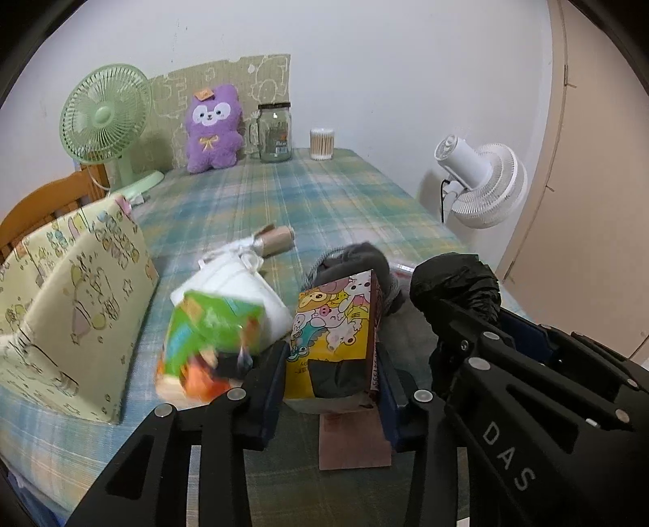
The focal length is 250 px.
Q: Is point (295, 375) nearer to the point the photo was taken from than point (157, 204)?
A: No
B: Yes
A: B
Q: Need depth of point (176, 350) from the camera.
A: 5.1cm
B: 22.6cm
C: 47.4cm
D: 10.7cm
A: D
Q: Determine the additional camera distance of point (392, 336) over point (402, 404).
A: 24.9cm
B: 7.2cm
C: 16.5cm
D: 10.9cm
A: D
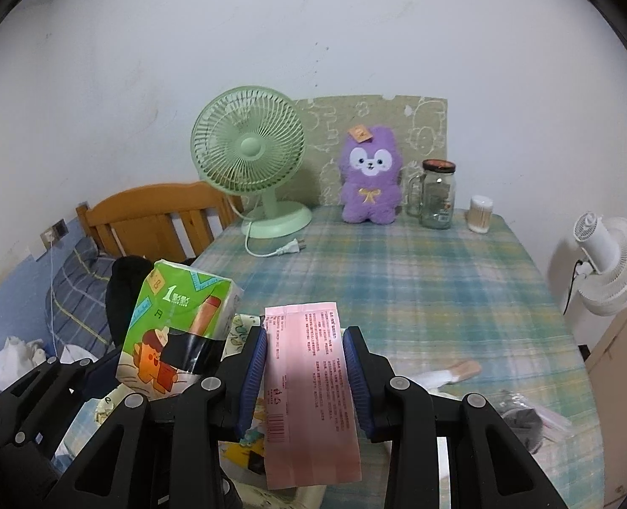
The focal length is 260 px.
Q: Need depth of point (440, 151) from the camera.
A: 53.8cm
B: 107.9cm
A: A
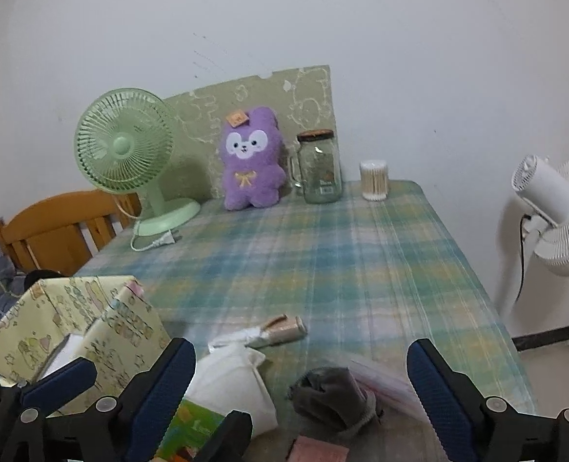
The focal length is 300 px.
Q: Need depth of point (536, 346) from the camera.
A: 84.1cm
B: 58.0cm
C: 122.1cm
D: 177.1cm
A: A
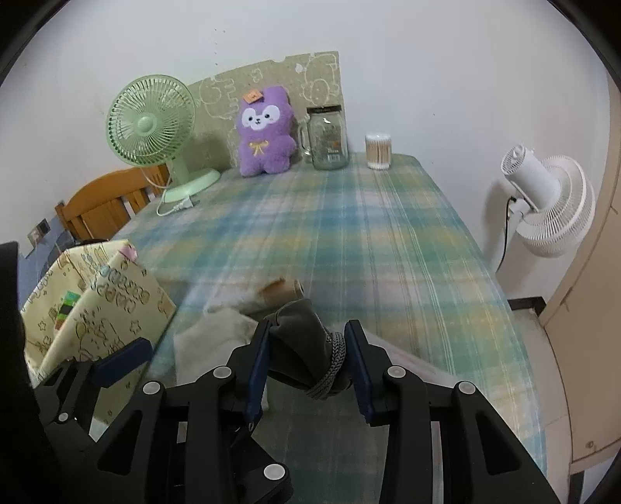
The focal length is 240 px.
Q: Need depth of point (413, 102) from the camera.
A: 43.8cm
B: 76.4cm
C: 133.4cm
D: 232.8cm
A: A
